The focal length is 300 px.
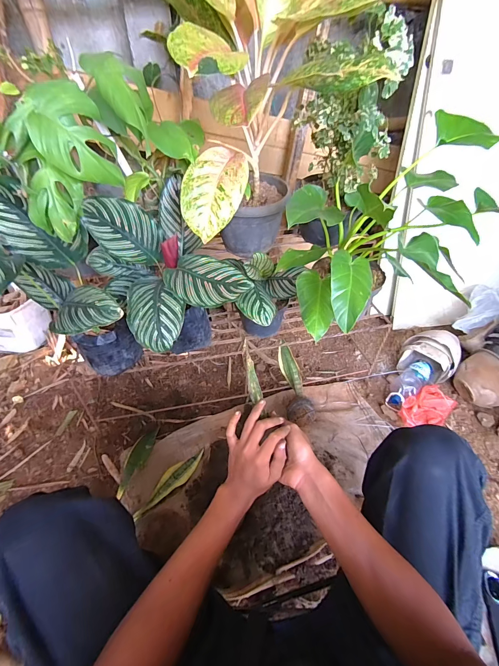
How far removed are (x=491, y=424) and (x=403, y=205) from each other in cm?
87.8

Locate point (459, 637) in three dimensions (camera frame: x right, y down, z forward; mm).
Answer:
(232, 336, 336)

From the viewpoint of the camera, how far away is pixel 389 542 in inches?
16.58

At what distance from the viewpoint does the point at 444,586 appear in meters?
0.38

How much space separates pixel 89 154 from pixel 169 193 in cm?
26.1

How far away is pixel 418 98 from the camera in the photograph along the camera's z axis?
1.08 metres

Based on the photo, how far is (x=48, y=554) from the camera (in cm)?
35.4

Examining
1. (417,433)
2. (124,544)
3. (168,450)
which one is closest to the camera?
(124,544)

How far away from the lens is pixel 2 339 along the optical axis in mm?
1292

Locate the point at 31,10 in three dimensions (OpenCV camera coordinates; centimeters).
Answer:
(-68.8, -101.6, 95.9)

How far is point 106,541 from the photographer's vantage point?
15.54 inches

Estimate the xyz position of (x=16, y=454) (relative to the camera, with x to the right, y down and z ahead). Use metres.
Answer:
(-0.753, 0.392, 0.981)

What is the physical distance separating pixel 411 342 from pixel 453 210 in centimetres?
67.5

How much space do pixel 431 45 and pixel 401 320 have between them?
99.4 cm

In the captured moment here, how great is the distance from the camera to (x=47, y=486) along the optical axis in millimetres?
905

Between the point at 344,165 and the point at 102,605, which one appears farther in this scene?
the point at 344,165

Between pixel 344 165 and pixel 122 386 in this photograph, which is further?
pixel 122 386

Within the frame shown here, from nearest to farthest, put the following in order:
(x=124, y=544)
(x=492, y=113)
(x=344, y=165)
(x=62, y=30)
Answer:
1. (x=124, y=544)
2. (x=344, y=165)
3. (x=62, y=30)
4. (x=492, y=113)

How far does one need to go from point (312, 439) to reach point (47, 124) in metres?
1.02

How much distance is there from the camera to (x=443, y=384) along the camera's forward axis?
1.21 meters

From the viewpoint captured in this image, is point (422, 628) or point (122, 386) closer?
point (422, 628)

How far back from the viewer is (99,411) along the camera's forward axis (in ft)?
3.62

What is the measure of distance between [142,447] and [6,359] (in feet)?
2.64
